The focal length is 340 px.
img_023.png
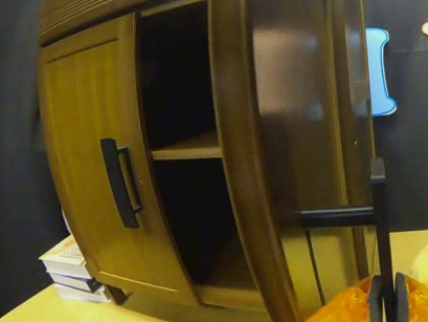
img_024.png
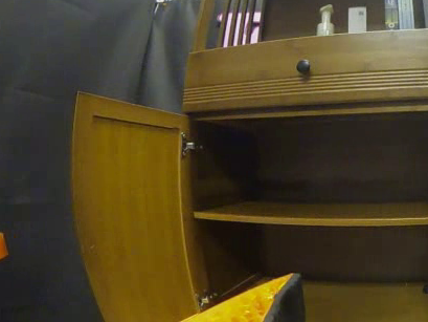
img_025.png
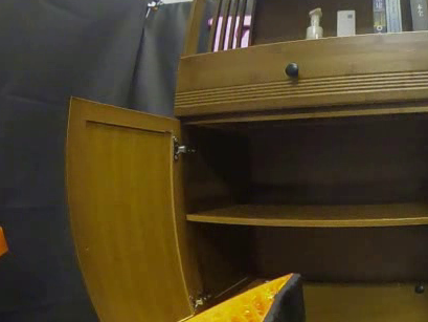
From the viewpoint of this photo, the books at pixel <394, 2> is 638 millimetres away.
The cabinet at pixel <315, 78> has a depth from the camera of 575 millimetres.
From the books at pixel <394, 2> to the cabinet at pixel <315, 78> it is 350 millimetres.
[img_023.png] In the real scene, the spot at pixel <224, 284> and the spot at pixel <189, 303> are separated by 78 millimetres, point to point.
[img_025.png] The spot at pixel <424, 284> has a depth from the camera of 753 millimetres.
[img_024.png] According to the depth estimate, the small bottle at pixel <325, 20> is 791 millimetres from the camera.
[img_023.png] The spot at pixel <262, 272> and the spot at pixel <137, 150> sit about 405 millimetres from each other.
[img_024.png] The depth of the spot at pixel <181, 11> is 1364 millimetres.
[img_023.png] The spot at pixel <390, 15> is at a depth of 907 millimetres.
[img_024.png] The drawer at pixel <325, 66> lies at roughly 560 millimetres from the camera.
